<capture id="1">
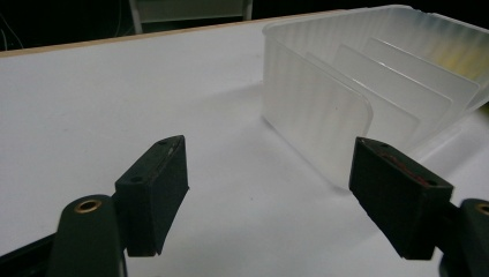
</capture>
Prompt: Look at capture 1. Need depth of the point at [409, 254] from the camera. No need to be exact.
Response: 74 mm.

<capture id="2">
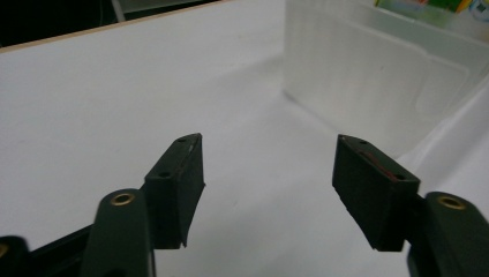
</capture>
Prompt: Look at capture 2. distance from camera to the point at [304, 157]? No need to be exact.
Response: 199 mm.

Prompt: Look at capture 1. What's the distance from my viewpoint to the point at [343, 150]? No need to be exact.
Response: 180 mm.

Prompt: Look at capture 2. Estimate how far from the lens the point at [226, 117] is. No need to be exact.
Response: 228 mm.

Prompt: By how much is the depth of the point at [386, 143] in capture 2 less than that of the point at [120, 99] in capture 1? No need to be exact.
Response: 80 mm.

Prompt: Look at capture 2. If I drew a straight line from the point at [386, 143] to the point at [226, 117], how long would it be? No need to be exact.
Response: 132 mm.

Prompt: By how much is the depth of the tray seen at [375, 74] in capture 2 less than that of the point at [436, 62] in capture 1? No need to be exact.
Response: 126 mm.

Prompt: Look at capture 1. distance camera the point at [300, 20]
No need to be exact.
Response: 237 mm.

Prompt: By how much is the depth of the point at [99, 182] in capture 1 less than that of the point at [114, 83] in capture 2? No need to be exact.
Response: 66 mm.

